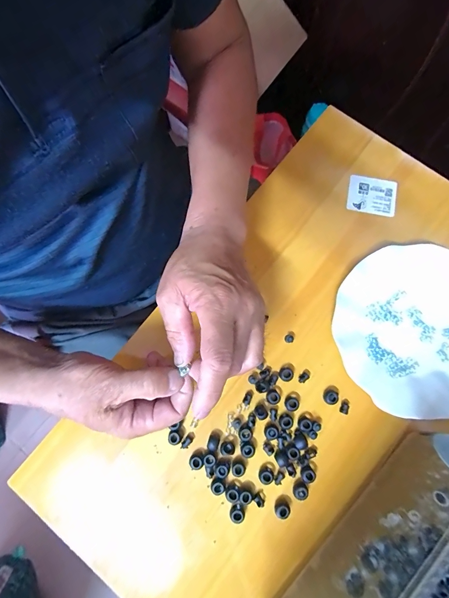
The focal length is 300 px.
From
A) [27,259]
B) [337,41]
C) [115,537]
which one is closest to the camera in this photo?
[27,259]

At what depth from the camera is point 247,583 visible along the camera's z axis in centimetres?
29.5

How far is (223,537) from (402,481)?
7.21 inches

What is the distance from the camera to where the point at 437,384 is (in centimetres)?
31.9

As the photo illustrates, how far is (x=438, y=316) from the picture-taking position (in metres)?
0.34

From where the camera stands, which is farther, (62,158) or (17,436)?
(17,436)

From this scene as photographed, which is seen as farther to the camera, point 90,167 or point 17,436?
point 17,436

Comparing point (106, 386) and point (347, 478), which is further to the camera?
point (347, 478)

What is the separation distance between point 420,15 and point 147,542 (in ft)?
2.84

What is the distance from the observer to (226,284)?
8.61 inches

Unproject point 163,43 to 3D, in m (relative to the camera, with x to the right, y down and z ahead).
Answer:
(-0.046, -0.194, 0.225)

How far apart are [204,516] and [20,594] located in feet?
2.43

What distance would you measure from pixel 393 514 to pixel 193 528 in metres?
0.19

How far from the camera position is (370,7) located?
1.822 ft

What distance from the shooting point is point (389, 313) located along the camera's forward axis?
0.34m

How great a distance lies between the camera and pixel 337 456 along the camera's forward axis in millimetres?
318

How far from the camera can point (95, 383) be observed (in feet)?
0.76

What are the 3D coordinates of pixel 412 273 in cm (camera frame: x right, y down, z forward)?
(21.5, -2.9, 34.0)

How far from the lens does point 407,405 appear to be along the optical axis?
0.999ft

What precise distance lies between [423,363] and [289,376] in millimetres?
151

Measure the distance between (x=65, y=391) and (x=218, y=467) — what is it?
17.3 centimetres

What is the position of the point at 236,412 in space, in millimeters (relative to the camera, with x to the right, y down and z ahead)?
(14, 124, 325)

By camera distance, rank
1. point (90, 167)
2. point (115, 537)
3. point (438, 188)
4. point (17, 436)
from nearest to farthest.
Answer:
1. point (90, 167)
2. point (115, 537)
3. point (438, 188)
4. point (17, 436)
